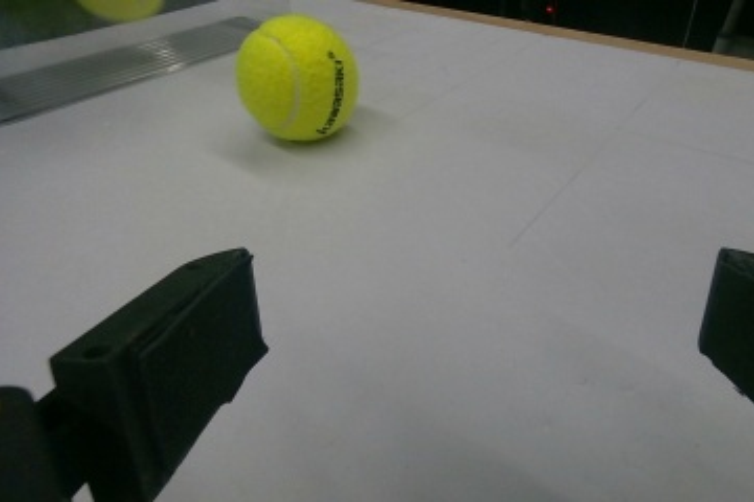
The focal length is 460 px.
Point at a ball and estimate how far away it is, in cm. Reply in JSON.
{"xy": [296, 76], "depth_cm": 22.7}
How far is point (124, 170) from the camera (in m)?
0.25
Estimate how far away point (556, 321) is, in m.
0.17
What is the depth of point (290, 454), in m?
0.13
